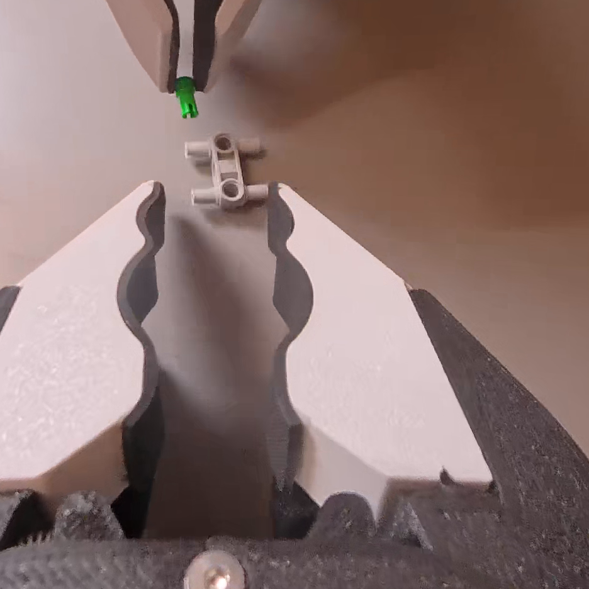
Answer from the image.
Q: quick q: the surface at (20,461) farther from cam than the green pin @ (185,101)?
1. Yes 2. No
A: 2.
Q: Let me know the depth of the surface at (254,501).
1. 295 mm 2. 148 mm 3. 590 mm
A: 2.
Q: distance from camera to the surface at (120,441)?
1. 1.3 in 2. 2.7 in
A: 2.
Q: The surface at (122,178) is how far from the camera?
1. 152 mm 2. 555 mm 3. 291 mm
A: 1.
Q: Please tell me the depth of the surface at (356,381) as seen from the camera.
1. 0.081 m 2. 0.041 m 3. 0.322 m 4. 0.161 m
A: 1.
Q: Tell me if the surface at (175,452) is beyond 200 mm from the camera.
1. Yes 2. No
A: 2.
